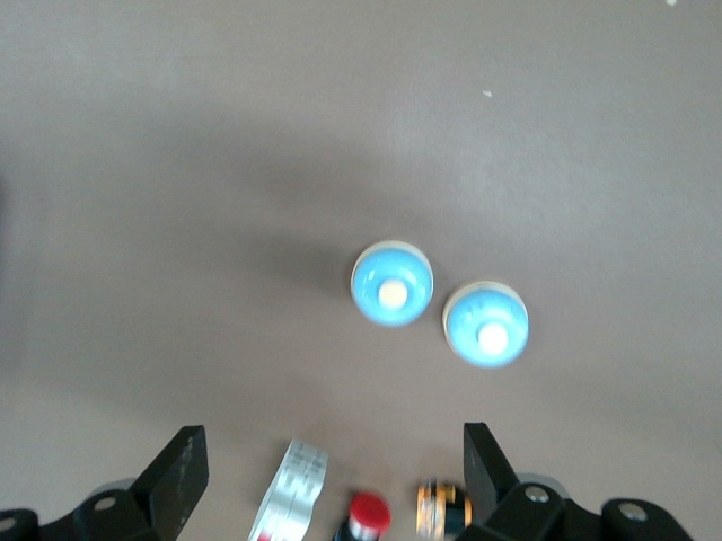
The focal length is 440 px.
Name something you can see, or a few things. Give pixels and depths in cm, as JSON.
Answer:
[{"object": "circuit breaker", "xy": [292, 490], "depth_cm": 34.6}]

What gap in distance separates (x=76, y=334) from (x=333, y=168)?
272mm

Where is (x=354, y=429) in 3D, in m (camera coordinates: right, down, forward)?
(-0.008, 0.137, 0.378)

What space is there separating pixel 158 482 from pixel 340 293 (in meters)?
0.245

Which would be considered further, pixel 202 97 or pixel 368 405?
pixel 368 405

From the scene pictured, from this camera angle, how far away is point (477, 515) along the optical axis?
13.0cm

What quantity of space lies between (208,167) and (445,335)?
22.9 cm

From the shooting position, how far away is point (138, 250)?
0.359m

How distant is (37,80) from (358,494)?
16.95 inches

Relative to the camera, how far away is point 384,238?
1.113ft

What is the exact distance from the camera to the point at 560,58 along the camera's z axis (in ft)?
0.980

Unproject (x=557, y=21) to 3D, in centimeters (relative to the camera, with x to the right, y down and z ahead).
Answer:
(13.2, -17.0, 29.4)

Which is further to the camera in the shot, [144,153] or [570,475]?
[570,475]

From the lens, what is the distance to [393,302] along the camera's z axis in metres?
0.308

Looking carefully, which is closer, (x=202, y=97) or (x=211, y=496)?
(x=202, y=97)

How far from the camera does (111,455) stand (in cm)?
40.8

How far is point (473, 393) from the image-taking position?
361mm

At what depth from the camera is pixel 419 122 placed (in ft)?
1.041
